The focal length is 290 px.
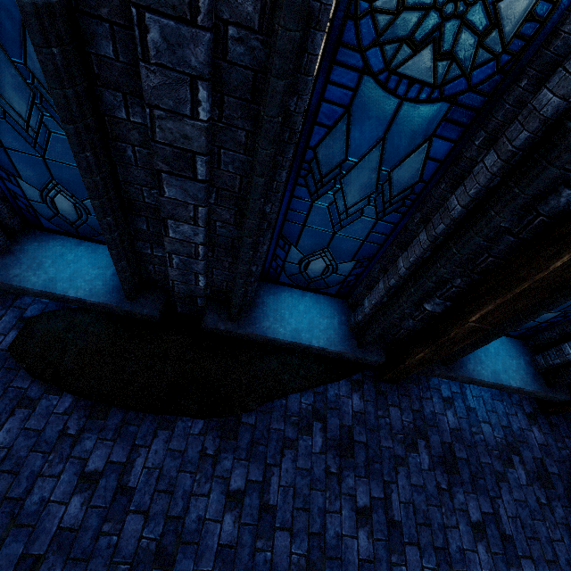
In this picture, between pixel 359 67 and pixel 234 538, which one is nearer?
pixel 359 67

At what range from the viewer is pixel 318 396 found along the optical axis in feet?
13.0

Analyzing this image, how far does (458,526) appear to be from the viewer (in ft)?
11.3

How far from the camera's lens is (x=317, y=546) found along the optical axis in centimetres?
303

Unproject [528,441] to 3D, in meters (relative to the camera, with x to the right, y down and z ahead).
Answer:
(3.69, 2.36, 4.33)

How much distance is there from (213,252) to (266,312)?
1.15m

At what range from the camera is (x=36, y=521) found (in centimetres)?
265

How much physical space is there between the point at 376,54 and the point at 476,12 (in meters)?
0.58

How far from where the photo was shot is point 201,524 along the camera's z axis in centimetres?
291

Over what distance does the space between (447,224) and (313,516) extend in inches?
131

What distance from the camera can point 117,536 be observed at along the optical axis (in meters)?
2.72

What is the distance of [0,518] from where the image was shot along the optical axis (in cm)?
261

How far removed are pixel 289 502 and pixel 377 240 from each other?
3096 millimetres

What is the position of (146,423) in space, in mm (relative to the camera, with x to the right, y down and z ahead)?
(-1607, 1596, 3307)

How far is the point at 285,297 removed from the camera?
396 cm

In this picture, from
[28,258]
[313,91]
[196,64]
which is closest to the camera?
[196,64]

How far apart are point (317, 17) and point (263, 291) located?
114 inches

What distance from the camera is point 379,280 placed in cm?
357

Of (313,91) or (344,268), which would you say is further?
(344,268)

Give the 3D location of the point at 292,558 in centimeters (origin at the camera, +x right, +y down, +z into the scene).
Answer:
(7, 280, 292)

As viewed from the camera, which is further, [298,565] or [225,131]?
[298,565]

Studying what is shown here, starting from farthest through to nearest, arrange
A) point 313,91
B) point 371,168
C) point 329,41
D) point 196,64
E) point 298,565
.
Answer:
point 298,565 → point 371,168 → point 313,91 → point 329,41 → point 196,64

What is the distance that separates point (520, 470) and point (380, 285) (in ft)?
11.5
